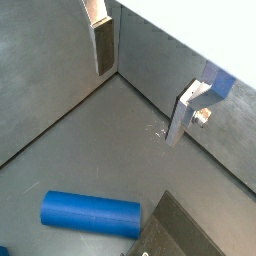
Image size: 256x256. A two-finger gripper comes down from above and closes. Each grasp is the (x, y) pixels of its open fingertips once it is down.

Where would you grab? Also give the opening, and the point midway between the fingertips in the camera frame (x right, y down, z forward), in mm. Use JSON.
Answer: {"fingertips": [[88, 244], [96, 193]], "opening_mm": 60, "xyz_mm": [-52, 108, 256]}

